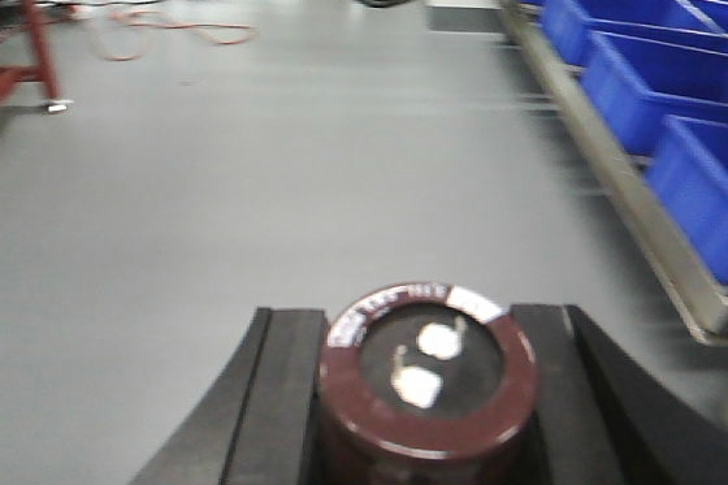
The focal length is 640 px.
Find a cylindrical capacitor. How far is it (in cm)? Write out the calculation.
Location: (429, 388)
Edges: (320, 397), (534, 397)
Apparent size = 534 - 320 = 214 px
Physical size: about 3.2 cm
Distance from the camera = focal length * physical size / apparent size = 640 * 3.2 / 214 = 9.6 cm
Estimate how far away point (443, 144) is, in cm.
208.9
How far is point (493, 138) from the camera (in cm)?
214.3
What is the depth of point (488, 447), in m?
0.09
